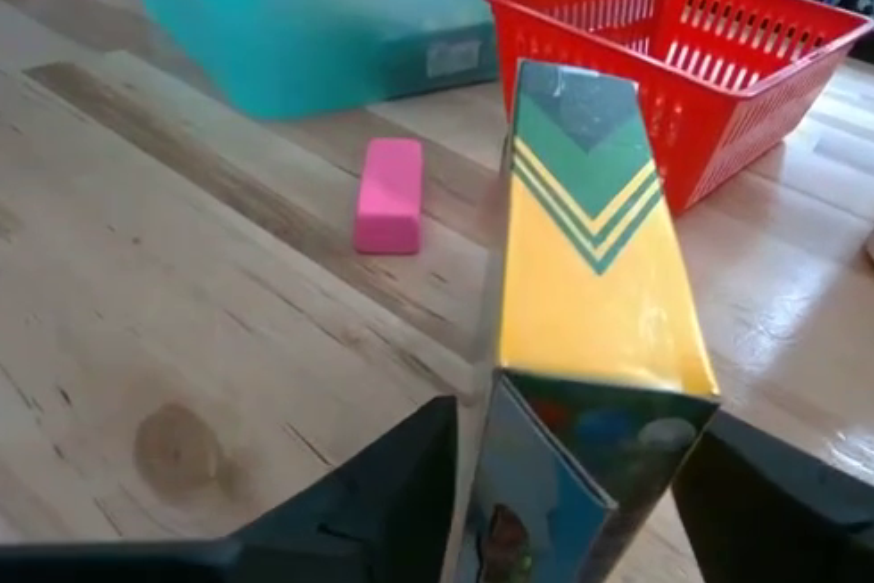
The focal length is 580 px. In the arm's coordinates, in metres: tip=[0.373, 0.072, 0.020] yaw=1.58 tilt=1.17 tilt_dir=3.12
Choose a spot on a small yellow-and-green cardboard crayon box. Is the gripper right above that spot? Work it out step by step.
Small yellow-and-green cardboard crayon box: pixel (596, 298)
Going straight down, the gripper lands at: (568, 416)
Gap right in the picture ≈ -0.002 m
Gap up in the picture ≈ -0.010 m (measured in the arm's xy plane; from this camera angle, the point appears above the landing spot)
Picture right, in the arm's axes = (cos(yaw), sin(yaw)) = (cos(1.58), sin(1.58)) = (-0.009, 1.000)
Picture up, in the arm's axes = (-sin(yaw), cos(yaw)) = (-1.000, -0.009)
Move = gap right × picture right + gap up × picture up = -0.002 × (-0.009, 1.000) + (-0.010) × (-1.000, -0.009) = (0.010, -0.002) m
Goal = tip + move = (0.373, 0.072) + (0.010, -0.002) = (0.383, 0.070) m
Length of the move = √(0.010² + (-0.002)²) = 0.010 m
Lined up (within 0.02 m)? 0.010 < 0.02, so yes
